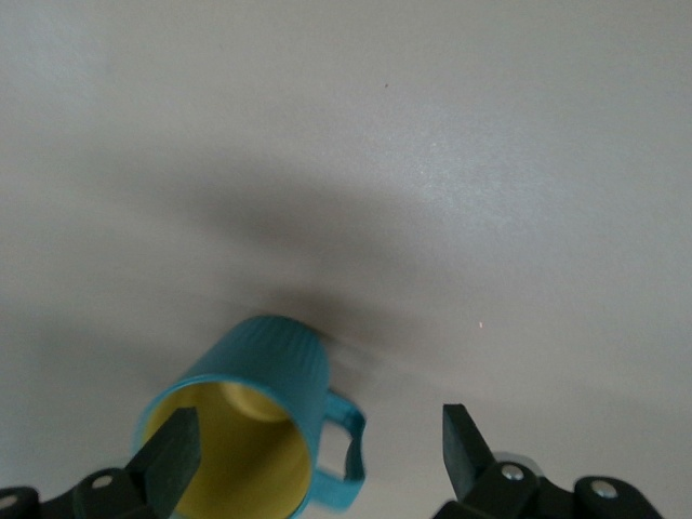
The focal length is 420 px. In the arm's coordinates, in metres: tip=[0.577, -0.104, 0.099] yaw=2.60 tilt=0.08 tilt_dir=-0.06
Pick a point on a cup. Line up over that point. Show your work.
Cup: pixel (270, 363)
Where the gripper would land: (341, 328)
Offset right in the picture ~ -0.031 m
Offset up in the picture ~ 0.001 m
Picture right, in the arm's axes = (cos(yaw), sin(yaw)) = (cos(2.60), sin(2.60)) = (-0.857, 0.516)
Picture up, in the arm's axes = (-sin(yaw), cos(yaw)) = (-0.516, -0.857)
Move = offset right * picture right + offset up * picture up = -0.031 * (-0.857, 0.516) + 0.001 * (-0.516, -0.857) = (0.026, -0.017) m
New position = tip + move = (0.577, -0.104) + (0.026, -0.017) = (0.603, -0.121) m
Distance to move = sqrt(0.026**2 + (-0.017)**2) = 0.031 m
Lined up before the move (within 0.02 m)? 0.031 >= 0.02, so no
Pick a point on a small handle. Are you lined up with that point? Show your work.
Small handle: pixel (348, 446)
Where the gripper would land: (341, 328)
Offset right in the picture ~ 0.003 m
Offset up in the picture ~ -0.083 m
Picture right, in the arm's axes = (cos(yaw), sin(yaw)) = (cos(2.60), sin(2.60)) = (-0.857, 0.516)
Picture up, in the arm's axes = (-sin(yaw), cos(yaw)) = (-0.516, -0.857)
Move = offset right * picture right + offset up * picture up = 0.003 * (-0.857, 0.516) + (-0.083) * (-0.516, -0.857) = (0.040, 0.073) m
New position = tip + move = (0.577, -0.104) + (0.040, 0.073) = (0.617, -0.031) m
Distance to move = sqrt(0.040**2 + 0.073**2) = 0.083 m
Lined up (within 0.02 m)? 0.083 >= 0.02, so no
